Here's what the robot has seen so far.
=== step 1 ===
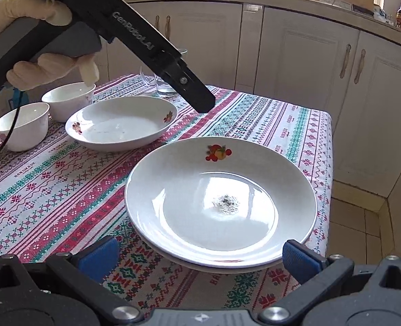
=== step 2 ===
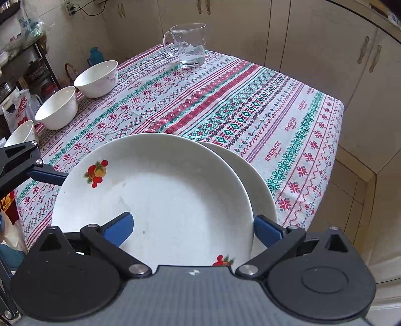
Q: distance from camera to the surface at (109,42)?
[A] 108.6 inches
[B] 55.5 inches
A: [B]
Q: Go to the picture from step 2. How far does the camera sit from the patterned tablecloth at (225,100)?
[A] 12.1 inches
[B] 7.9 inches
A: [A]
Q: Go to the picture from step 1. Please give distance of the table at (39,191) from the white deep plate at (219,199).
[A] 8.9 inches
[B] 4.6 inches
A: [A]
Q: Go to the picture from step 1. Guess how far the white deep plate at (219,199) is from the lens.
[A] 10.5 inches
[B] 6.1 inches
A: [A]
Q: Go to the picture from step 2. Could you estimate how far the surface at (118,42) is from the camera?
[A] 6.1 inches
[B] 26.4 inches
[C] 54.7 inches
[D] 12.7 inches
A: [C]
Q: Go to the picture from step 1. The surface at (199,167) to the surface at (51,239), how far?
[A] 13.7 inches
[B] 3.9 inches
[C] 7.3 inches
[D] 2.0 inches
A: [C]
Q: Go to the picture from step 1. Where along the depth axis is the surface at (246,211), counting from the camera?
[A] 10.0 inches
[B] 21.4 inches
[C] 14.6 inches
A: [A]
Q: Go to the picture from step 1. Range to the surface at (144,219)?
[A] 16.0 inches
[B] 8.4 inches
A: [B]
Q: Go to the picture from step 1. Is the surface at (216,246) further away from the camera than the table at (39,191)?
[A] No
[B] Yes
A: [A]
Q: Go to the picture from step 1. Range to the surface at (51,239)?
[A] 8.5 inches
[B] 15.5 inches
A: [A]
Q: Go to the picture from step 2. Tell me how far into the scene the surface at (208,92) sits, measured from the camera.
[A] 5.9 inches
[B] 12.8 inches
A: [B]
